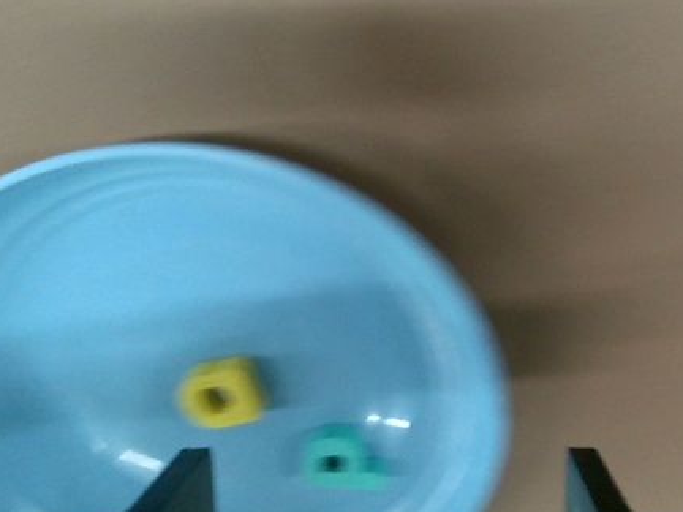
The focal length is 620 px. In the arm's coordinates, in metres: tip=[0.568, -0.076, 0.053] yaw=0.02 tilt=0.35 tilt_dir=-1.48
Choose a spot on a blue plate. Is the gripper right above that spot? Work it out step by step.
Blue plate: pixel (103, 271)
Spot straight below the gripper: (395, 346)
Gap right in the image ~ -0.094 m
Gap up in the image ~ 0.032 m
Image right, in the arm's axes = (cos(yaw), sin(yaw)) = (cos(0.02), sin(0.02)) = (1.000, 0.020)
Image up, in the arm's axes = (-sin(yaw), cos(yaw)) = (-0.020, 1.000)
Move = gap right * image right + gap up * image up = -0.094 * (1.000, 0.020) + 0.032 * (-0.020, 1.000) = (-0.095, 0.030) m
Goal = tip + move = (0.568, -0.076) + (-0.095, 0.030) = (0.473, -0.046) m
Length of the move = sqrt((-0.095)**2 + 0.030**2) = 0.100 m
Lined up (within 0.02 m)? 0.100 >= 0.02, so no
